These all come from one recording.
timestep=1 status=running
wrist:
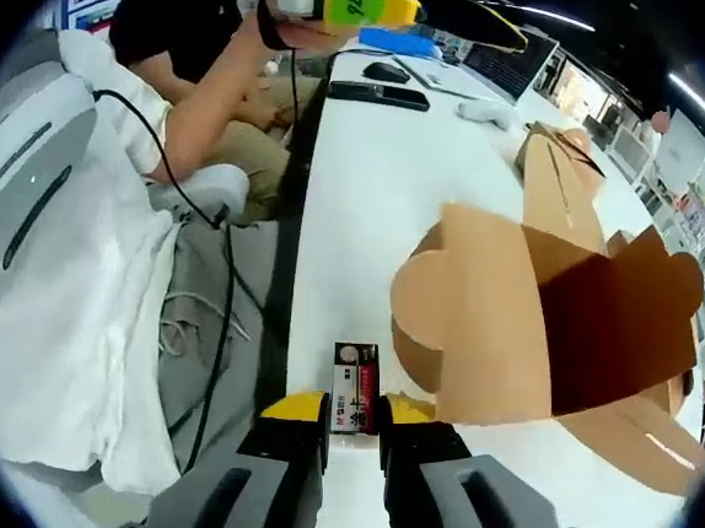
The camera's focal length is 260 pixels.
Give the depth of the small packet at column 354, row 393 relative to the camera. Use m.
Depth: 0.109m.
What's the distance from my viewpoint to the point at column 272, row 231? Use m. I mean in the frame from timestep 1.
Looks like 0.336m.
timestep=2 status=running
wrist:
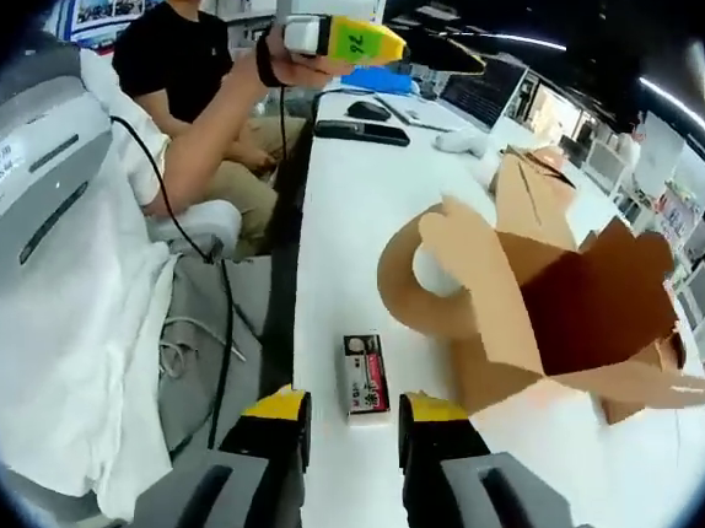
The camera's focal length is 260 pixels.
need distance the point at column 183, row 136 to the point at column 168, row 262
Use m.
About 0.165m.
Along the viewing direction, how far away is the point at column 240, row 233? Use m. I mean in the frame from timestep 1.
Around 0.323m.
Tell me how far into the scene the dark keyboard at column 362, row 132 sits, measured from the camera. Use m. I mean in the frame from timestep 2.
0.419m.
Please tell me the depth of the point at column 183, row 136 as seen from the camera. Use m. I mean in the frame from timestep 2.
Roughly 0.257m from the viewpoint.
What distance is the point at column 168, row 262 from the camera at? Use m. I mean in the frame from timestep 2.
Looks like 0.261m.
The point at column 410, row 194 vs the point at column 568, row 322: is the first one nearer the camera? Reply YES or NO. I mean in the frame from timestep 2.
NO
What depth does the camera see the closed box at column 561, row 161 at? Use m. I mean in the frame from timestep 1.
That's 0.135m.
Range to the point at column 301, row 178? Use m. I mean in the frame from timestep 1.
I'd estimate 0.676m.
